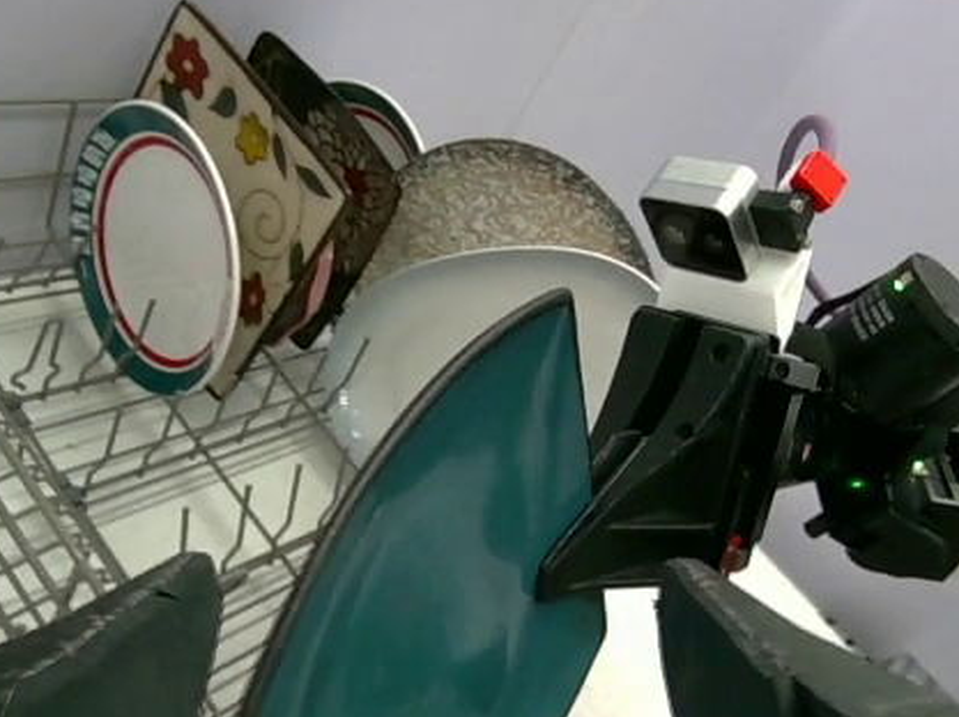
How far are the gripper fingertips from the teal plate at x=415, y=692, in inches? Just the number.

3.9

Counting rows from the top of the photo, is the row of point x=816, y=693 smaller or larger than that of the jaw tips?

larger

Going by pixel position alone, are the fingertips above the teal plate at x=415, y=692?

yes

